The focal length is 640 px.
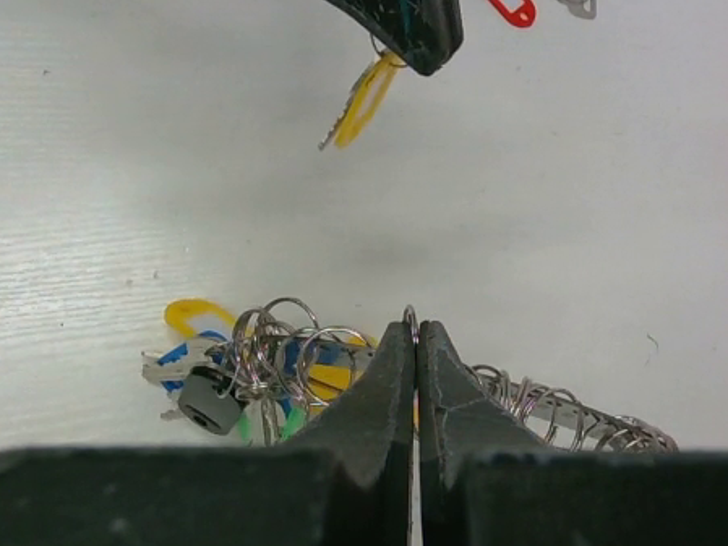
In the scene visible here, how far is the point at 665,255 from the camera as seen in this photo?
1.104 feet

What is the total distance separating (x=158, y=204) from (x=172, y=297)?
4.1 cm

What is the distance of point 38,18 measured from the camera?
11.20 inches

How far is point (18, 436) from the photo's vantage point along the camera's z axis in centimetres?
23.9

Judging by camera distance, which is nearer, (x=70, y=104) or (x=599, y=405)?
(x=70, y=104)

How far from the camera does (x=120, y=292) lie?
0.855 ft

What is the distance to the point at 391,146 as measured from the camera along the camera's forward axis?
1.020 feet

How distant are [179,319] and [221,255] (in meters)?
0.033

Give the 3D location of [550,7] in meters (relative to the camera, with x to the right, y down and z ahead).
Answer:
(0.112, -0.160, 0.367)

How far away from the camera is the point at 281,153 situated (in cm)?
29.5

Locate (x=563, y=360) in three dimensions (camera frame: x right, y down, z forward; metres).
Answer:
(0.097, 0.043, 0.302)

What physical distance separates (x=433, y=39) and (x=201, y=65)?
0.526 feet

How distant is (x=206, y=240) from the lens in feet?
0.903

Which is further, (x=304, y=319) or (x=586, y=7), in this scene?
(x=586, y=7)

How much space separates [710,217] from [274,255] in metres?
0.254

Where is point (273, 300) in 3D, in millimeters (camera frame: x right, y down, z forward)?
(-38, 12, 275)

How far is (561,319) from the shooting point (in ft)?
1.010

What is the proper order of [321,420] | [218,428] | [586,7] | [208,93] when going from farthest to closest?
[586,7] → [208,93] → [218,428] → [321,420]

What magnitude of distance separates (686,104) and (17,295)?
14.62 inches

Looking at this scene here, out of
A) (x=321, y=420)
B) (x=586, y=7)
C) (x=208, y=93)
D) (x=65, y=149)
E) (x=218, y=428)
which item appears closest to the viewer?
(x=321, y=420)

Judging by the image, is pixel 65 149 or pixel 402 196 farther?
pixel 402 196

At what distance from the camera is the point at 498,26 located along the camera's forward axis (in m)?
0.351

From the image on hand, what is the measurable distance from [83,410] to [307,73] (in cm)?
17.9
